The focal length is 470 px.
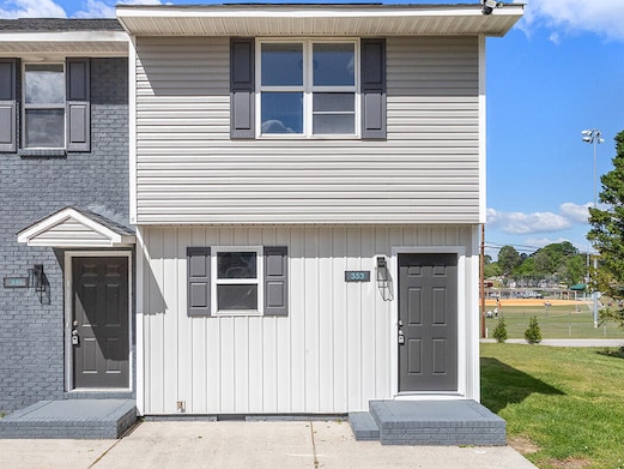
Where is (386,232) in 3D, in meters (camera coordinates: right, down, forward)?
(1.04, -0.03, 6.56)

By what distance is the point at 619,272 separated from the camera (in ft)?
38.7

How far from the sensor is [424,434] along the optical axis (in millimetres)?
5549

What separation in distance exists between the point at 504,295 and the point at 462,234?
80.0m

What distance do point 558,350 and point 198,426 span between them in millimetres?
11809

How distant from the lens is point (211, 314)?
21.1 ft

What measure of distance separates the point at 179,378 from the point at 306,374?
68.5 inches

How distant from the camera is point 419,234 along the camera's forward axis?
657cm

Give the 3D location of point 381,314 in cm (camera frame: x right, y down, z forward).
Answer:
(96, 111, 653)

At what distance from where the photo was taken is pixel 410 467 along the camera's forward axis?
4927 millimetres

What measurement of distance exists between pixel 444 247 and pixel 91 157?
516 centimetres

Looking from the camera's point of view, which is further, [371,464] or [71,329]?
[71,329]

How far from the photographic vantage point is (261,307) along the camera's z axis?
6.45 m

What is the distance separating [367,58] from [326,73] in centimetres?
59

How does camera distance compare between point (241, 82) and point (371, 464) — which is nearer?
point (371, 464)

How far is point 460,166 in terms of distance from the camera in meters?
6.40

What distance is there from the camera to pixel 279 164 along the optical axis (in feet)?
20.8

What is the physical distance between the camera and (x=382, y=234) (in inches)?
258

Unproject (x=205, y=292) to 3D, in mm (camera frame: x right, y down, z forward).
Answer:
(-1464, 789, 6420)

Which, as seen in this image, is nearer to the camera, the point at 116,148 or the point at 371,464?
the point at 371,464

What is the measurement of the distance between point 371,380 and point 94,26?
6613 mm
